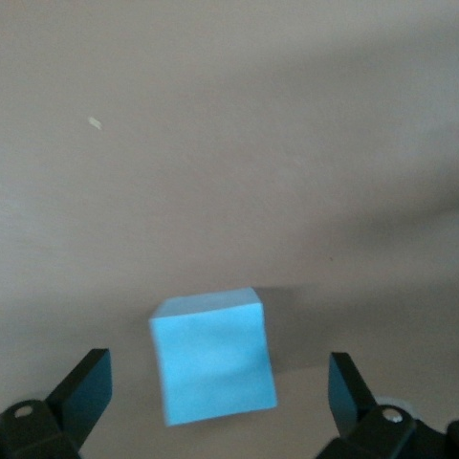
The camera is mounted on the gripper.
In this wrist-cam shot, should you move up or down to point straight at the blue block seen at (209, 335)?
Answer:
Up.
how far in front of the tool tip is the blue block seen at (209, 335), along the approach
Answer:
0.7 in.
